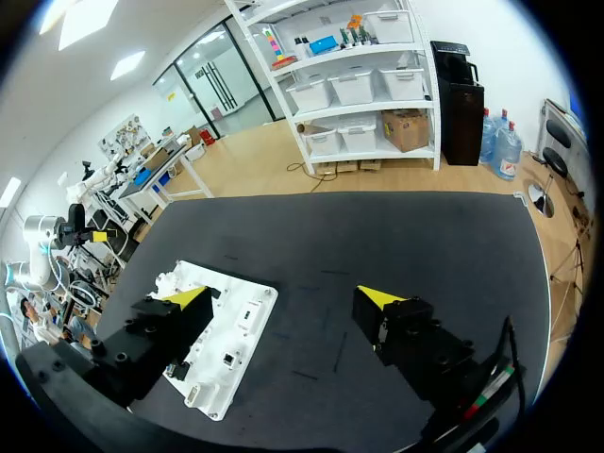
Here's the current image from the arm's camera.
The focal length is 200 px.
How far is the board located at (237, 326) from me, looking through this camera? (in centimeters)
26 centimeters
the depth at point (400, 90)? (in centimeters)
91 centimeters
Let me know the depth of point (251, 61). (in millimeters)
2239 millimeters
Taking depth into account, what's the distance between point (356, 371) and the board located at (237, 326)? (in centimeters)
18 centimeters
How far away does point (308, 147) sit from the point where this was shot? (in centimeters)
162 centimeters
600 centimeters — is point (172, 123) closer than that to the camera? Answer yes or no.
yes
